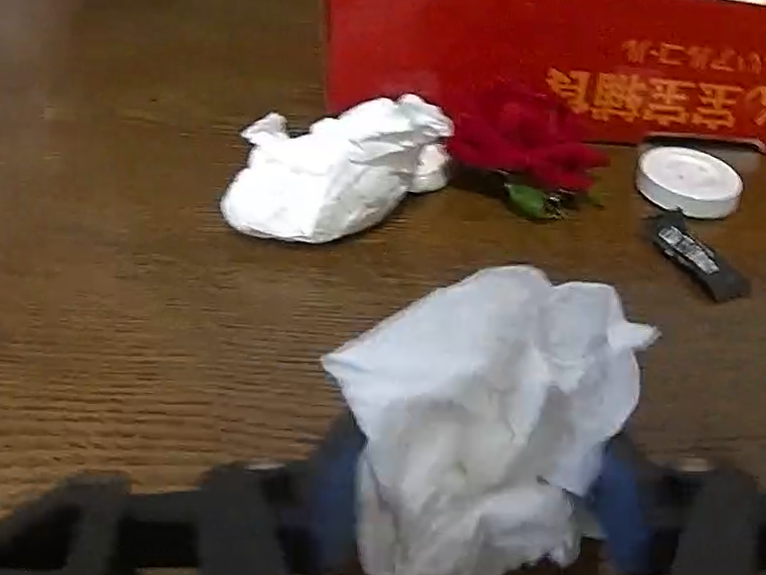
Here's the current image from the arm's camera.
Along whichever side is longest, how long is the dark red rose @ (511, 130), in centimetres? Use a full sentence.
The longest side of the dark red rose @ (511, 130) is approximately 5.6 cm.
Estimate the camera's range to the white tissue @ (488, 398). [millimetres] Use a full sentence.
The white tissue @ (488, 398) appears at a camera distance of 126 mm.
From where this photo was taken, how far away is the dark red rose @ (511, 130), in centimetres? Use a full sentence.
The z-distance from the camera to the dark red rose @ (511, 130) is 25.8 cm.
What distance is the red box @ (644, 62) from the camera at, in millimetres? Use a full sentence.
Along the camera's viewing axis, the red box @ (644, 62) is 290 mm out.
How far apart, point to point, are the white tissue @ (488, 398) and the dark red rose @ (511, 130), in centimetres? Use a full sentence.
Measured point to point, the white tissue @ (488, 398) and the dark red rose @ (511, 130) are 14.8 cm apart.
